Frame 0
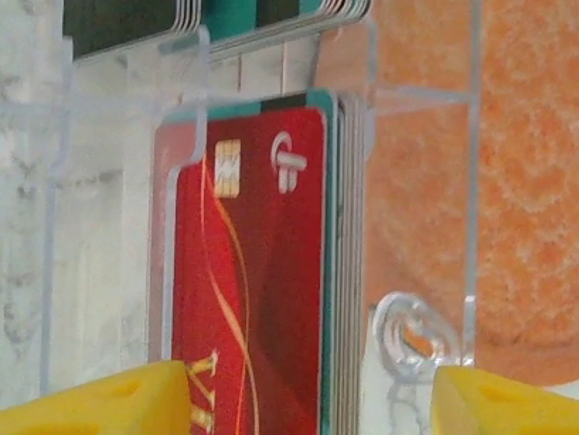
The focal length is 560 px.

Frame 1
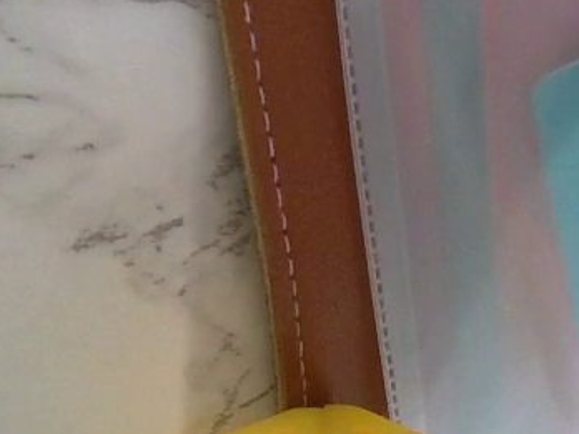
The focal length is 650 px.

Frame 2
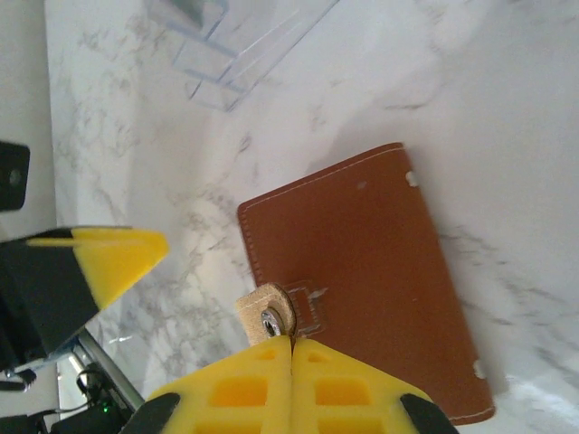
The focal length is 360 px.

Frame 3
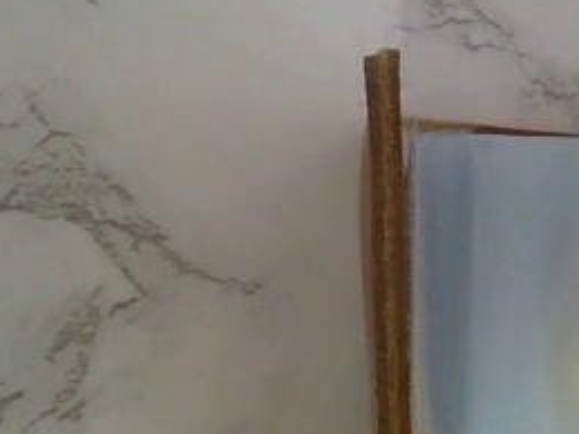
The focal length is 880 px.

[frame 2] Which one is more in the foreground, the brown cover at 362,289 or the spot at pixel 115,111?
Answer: The brown cover at 362,289.
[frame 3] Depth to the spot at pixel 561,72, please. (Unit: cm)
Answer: 19.2cm.
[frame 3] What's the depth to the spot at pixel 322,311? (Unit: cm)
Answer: 15.3cm.
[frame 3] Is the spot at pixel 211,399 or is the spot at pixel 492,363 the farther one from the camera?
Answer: The spot at pixel 492,363.
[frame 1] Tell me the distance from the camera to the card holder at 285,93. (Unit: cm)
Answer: 7.8cm.
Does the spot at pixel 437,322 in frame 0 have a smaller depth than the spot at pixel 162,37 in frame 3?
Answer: Nope.
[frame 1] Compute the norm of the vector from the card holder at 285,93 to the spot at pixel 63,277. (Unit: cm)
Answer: 3.3cm.
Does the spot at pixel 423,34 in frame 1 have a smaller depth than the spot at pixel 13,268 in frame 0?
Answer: Yep.
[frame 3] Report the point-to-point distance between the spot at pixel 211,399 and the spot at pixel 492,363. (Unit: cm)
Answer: 5.9cm.
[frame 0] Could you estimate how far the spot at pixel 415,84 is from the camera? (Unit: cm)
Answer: 20.3cm.
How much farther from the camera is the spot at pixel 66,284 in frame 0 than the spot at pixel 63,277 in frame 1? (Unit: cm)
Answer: 9.9cm.
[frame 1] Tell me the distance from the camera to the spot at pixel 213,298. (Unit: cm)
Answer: 8.2cm.
